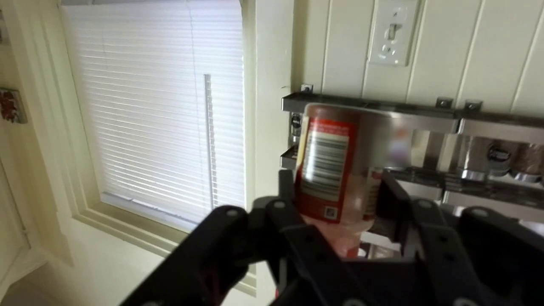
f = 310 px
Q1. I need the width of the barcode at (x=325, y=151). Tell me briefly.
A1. Best guess: 1.8 centimeters.

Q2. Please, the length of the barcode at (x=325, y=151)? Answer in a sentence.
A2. I'd say 2.9 centimeters.

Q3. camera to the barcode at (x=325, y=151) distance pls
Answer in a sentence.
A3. That's 13.7 centimeters.

